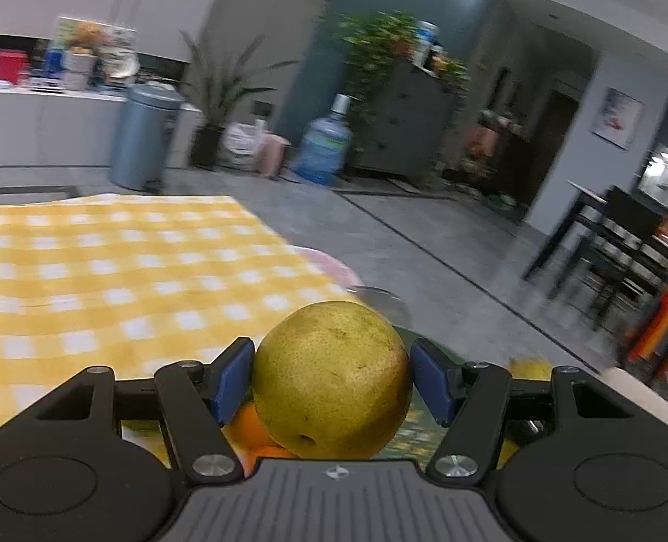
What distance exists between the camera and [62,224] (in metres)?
0.44

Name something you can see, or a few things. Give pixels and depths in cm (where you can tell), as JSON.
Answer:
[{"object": "orange fruit", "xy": [252, 426]}, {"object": "yellow checked cloth", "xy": [59, 294], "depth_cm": 35.0}, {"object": "water bottle", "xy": [324, 148]}, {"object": "bin", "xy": [144, 137], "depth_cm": 139.8}, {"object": "yellow-green pear", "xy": [332, 376], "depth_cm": 12.0}, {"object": "dark chair", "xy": [605, 244]}]

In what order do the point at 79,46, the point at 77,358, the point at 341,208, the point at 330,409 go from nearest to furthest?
the point at 330,409 → the point at 77,358 → the point at 79,46 → the point at 341,208

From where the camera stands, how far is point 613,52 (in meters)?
3.19

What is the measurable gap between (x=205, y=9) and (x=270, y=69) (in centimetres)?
60.1

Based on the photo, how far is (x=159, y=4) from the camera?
1.48 m

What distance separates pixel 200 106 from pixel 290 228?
34.47 inches

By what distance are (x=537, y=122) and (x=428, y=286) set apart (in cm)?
461.7

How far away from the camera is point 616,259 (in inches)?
100.14

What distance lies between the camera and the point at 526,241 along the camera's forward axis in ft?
12.00

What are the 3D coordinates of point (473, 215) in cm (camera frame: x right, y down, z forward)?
(128.9, -50.0, 363.2)

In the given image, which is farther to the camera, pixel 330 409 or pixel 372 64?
pixel 372 64

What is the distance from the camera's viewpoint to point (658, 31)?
2313 millimetres

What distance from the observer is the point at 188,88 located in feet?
6.19

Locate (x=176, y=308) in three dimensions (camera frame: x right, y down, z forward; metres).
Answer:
(-0.167, 0.041, 0.416)

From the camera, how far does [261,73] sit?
85.51 inches

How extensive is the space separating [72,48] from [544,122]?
18.494 feet

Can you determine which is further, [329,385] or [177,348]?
[177,348]
